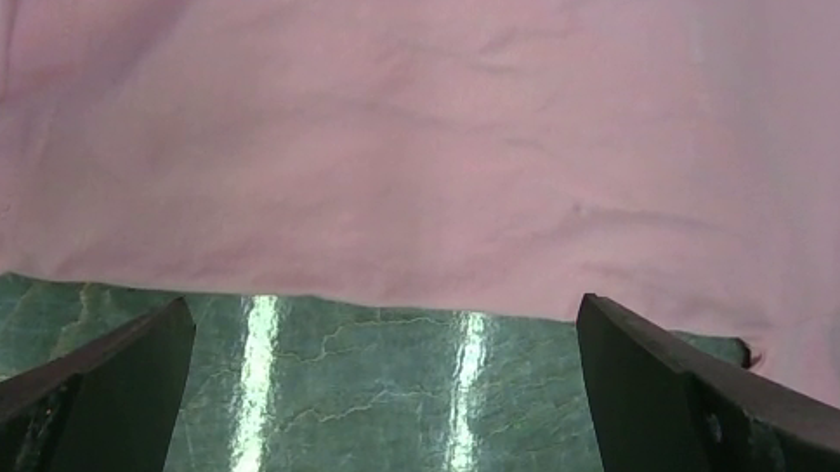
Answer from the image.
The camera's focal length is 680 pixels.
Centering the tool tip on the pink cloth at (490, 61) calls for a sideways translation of 5 centimeters right.
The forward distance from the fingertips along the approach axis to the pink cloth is 16 centimeters.
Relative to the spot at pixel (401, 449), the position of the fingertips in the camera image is higher.
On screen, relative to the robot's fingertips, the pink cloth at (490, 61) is higher.
